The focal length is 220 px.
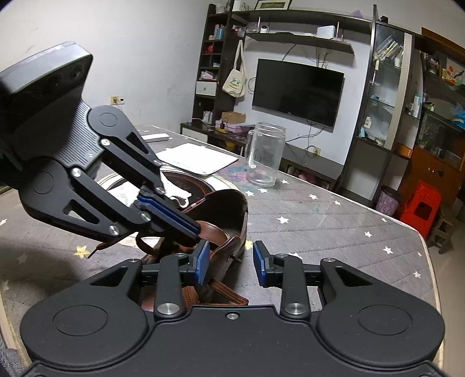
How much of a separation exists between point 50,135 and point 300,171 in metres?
2.003

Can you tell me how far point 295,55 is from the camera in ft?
6.693

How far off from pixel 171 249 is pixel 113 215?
0.068m

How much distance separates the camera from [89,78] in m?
1.508

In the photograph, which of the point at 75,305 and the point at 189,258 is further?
the point at 189,258

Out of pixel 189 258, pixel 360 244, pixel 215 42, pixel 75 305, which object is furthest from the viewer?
pixel 215 42

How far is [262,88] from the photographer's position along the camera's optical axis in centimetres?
239.3

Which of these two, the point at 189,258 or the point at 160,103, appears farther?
the point at 160,103

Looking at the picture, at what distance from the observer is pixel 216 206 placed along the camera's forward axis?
295mm

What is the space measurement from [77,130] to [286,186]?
473 millimetres

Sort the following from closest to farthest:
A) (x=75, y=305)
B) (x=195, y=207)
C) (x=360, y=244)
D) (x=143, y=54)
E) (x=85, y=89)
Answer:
(x=75, y=305) < (x=195, y=207) < (x=360, y=244) < (x=85, y=89) < (x=143, y=54)

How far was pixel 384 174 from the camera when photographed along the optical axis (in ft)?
5.623

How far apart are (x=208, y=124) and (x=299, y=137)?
3.766 feet

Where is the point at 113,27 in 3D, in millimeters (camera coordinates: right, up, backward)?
(-1164, 1602, -1390)

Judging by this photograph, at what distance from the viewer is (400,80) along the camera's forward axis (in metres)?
1.216

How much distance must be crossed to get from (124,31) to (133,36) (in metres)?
0.121

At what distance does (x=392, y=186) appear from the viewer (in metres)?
1.794

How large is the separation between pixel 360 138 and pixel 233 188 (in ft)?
5.457

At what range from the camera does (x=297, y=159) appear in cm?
203.6

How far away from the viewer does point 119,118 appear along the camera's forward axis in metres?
0.178

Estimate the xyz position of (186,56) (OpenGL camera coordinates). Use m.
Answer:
(-0.572, 1.675, -2.241)

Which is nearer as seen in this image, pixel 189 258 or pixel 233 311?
pixel 233 311

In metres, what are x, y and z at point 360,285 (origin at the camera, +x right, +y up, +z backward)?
(0.047, -0.035, -0.065)
